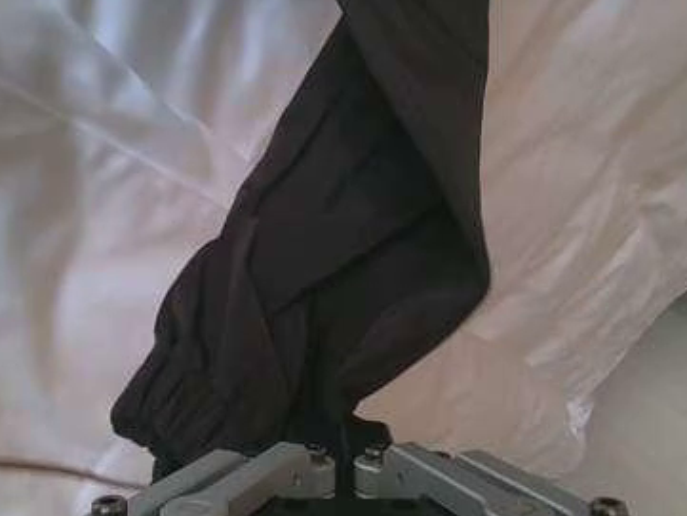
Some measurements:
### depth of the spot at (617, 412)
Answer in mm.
That's 3425 mm.

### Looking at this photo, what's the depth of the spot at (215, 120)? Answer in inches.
Around 15.3 in.

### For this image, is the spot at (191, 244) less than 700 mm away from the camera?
yes

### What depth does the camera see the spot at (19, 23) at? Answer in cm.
It's roughly 27.8 cm from the lens.

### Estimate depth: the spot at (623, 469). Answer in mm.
Estimated at 3364 mm.

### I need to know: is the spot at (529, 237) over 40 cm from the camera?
yes

